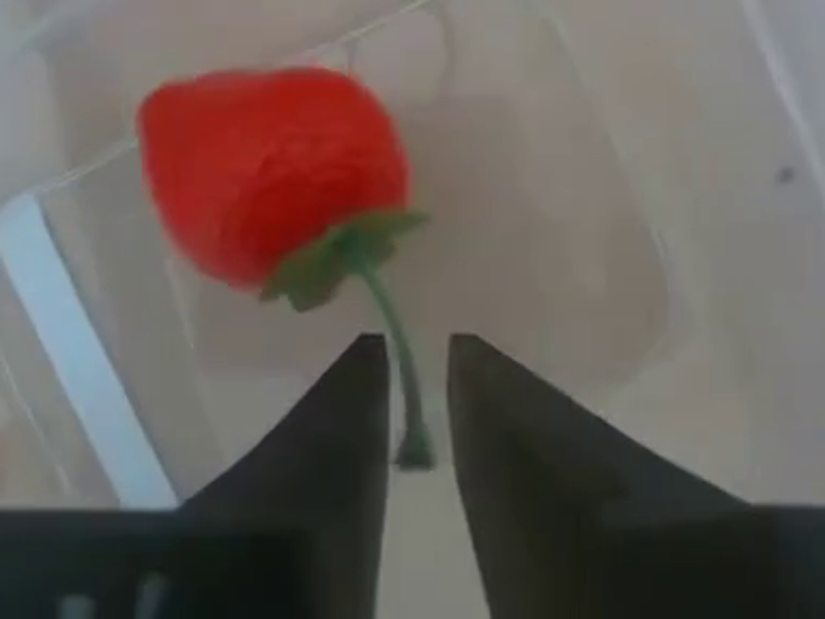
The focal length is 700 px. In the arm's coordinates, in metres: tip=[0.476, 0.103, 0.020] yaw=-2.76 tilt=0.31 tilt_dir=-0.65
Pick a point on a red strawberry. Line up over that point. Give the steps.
Red strawberry: at (269, 168)
Going straight down, the gripper lands at: (434, 321)
Offset right in the picture ~ -0.023 m
Offset up in the picture ~ 0.030 m
Picture right, in the arm's axes = (cos(yaw), sin(yaw)) = (cos(-2.76), sin(-2.76)) = (-0.928, -0.372)
Picture up, in the arm's axes = (-sin(yaw), cos(yaw)) = (0.372, -0.928)
Move = offset right * picture right + offset up * picture up = -0.023 * (-0.928, -0.372) + 0.030 * (0.372, -0.928) = (0.033, -0.019) m
Goal = tip + move = (0.476, 0.103) + (0.033, -0.019) = (0.509, 0.084) m
Length of the move = sqrt(0.033**2 + (-0.019)**2) = 0.038 m
Lined up to begin with (within 0.02 m)? 0.038 >= 0.02, so no
